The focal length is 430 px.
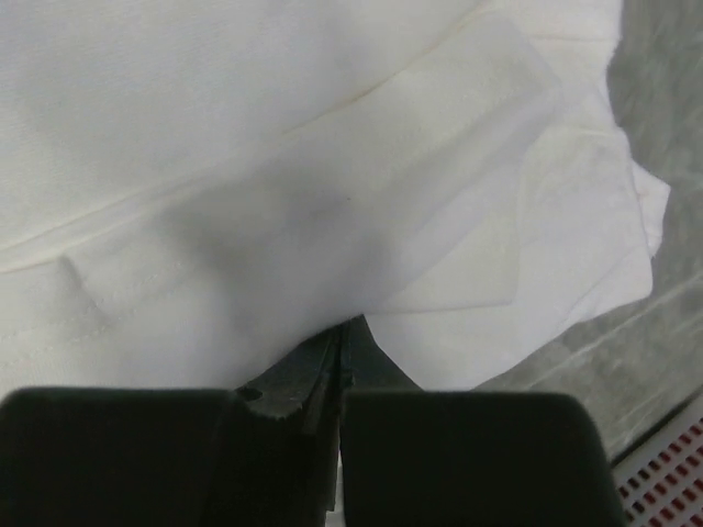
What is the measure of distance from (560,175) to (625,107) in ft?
0.15

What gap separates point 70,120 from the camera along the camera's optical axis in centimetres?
9.3

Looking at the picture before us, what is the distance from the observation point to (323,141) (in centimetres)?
11.6

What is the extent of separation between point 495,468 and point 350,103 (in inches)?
4.05

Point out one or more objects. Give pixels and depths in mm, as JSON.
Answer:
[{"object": "shirt", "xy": [275, 165], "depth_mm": 114}]

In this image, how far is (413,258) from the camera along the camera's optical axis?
142 millimetres

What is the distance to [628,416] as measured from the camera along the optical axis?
1.059 ft

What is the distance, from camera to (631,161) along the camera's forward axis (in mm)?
162

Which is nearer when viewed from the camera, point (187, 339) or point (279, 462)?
point (279, 462)

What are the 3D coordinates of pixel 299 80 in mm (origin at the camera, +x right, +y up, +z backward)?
(-15, 45, -108)

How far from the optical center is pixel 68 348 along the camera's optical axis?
112mm

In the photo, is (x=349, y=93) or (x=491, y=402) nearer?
(x=491, y=402)

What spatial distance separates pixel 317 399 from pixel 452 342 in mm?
109

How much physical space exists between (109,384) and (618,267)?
0.643 ft

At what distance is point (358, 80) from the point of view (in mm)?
114

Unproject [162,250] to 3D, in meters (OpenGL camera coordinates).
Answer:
(-0.052, 0.003, -0.112)

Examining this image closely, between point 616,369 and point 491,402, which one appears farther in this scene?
point 616,369

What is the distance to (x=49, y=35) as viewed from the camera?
0.09 meters
